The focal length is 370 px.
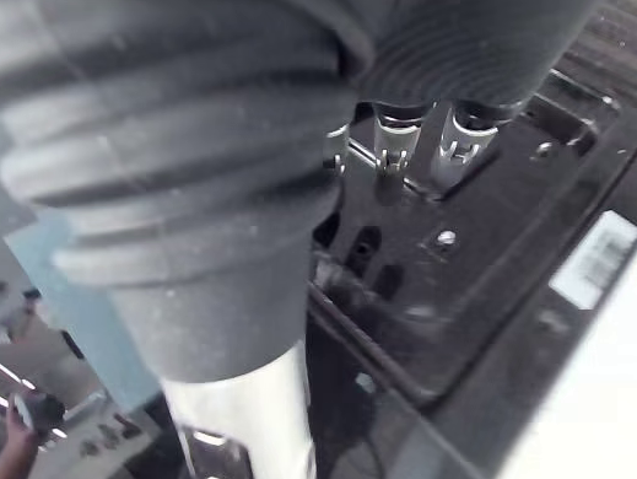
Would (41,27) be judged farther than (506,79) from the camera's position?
No

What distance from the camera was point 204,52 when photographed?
4.0cm

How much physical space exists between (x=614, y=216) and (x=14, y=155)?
0.235 m

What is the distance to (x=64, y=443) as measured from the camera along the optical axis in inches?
4.84

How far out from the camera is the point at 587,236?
18.4cm

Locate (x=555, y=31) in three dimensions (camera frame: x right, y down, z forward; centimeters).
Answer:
(3.9, -3.4, 6.5)

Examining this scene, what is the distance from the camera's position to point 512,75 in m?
0.073

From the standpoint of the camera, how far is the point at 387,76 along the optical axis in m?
0.068

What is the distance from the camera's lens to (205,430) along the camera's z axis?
2.32 inches

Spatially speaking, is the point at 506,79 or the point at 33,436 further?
the point at 33,436

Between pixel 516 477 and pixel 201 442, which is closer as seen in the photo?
pixel 201 442

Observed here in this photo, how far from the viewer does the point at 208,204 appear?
0.153 feet

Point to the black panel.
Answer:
(524, 209)

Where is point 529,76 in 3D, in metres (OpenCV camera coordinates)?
(0.040, -0.031, 0.076)

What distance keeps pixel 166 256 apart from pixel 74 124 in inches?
0.71

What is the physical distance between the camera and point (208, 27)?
0.039 m
